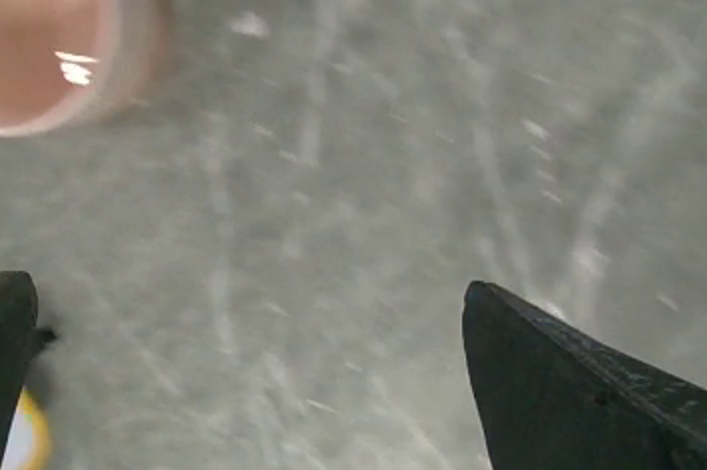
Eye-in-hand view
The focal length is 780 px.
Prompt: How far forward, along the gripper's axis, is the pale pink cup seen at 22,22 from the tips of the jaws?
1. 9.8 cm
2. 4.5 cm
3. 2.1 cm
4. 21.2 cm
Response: 4

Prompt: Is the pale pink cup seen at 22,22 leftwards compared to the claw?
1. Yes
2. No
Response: 1

